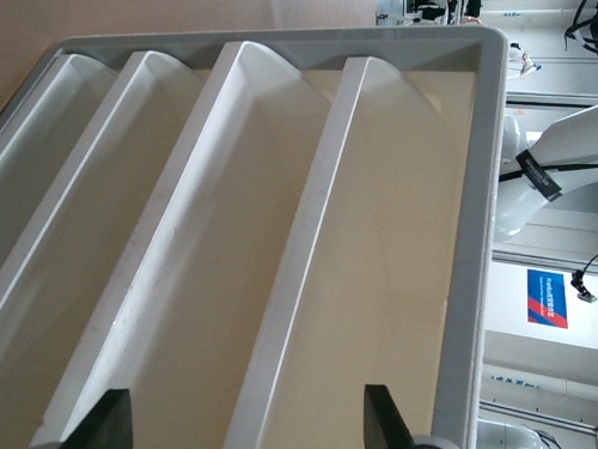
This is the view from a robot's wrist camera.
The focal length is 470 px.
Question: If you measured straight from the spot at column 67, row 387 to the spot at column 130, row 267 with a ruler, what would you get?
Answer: 5.1 centimetres.

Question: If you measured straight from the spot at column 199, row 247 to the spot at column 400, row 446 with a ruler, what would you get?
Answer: 13.2 centimetres.

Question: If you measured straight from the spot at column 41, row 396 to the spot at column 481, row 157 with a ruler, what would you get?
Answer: 21.7 centimetres.

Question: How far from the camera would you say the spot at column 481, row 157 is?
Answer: 19.3 centimetres.

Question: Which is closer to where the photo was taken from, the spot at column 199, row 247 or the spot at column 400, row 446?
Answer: The spot at column 400, row 446.

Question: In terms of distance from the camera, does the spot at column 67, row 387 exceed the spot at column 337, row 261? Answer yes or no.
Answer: No.

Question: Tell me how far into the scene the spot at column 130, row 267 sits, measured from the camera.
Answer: 19.1 centimetres.

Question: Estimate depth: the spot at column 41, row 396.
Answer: 20.1 centimetres.

